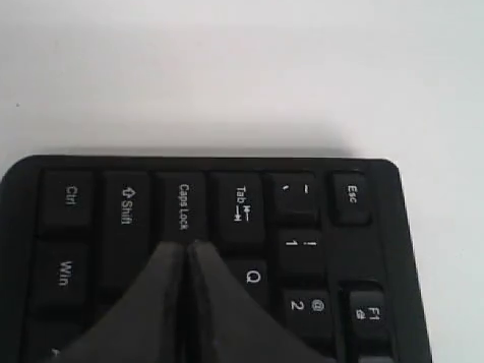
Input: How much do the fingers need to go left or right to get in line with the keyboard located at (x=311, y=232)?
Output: 43 millimeters to the right
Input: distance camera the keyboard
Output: 166 millimeters
